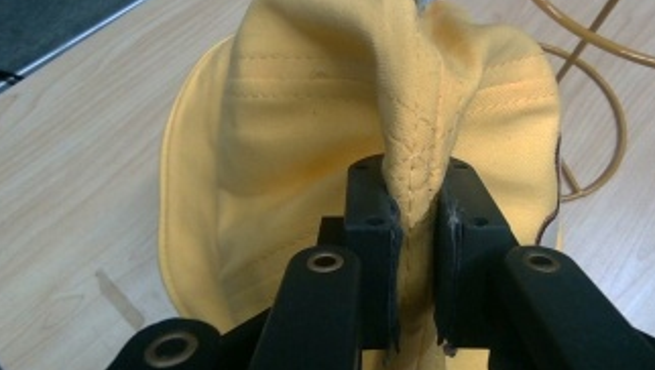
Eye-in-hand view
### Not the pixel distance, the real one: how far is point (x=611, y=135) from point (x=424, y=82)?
35.4 centimeters

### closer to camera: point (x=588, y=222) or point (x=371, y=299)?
point (x=371, y=299)

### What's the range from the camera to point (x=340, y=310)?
6.3 centimeters

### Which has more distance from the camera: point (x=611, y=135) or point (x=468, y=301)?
point (x=611, y=135)

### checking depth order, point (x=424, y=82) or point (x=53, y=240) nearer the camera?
point (x=424, y=82)

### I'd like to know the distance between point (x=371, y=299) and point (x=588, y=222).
32.0 centimeters

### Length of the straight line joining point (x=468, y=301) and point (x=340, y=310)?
3.0 centimeters

